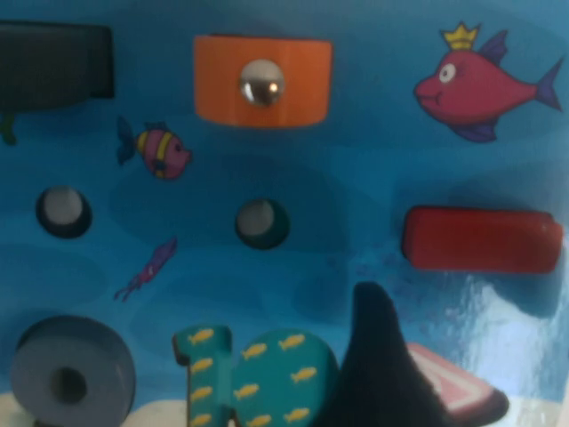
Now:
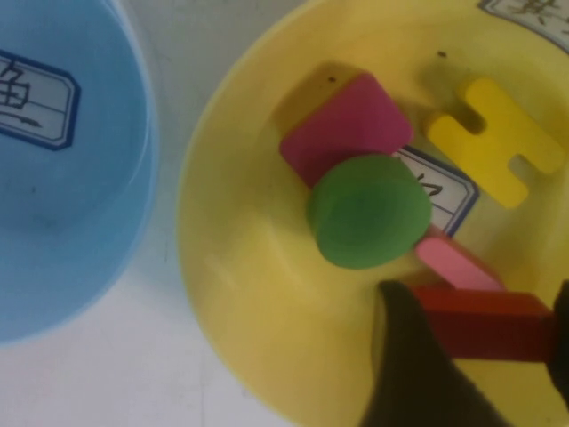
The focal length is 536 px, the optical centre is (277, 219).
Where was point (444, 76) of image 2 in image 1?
out of view
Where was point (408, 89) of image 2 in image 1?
out of view
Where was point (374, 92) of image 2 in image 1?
out of view
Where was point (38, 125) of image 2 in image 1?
out of view
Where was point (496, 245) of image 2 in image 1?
out of view
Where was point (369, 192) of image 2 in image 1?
out of view
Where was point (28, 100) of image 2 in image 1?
out of view
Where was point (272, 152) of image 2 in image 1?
out of view
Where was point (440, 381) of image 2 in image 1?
on the gripper
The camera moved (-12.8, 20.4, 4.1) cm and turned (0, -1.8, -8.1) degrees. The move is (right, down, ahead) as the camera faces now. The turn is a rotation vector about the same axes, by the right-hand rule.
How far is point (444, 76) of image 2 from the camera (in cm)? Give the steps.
Same point in image 1: out of view, so can't triangulate
Estimated depth ≈ 15.2 cm
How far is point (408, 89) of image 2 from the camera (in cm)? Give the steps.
Same point in image 1: out of view, so can't triangulate
Estimated depth ≈ 15.5 cm
